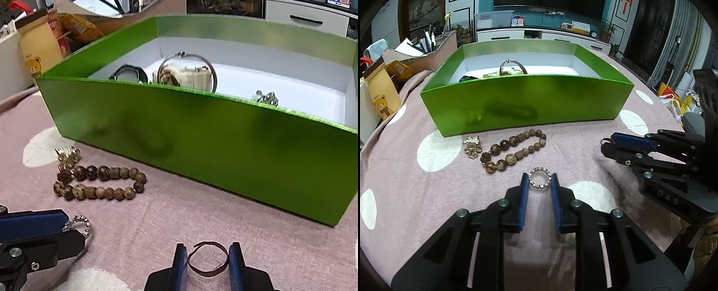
Pixel (236, 18) vs pixel (105, 261): is the first one nearer the camera? Yes or no?
Answer:
no
Pixel (278, 40) and pixel (199, 157): which is further from the camera?
Answer:
Pixel (278, 40) is further away.
Find the difference in distance from the camera, pixel (91, 158) versus pixel (305, 235).
Answer:
85 millimeters more distance.
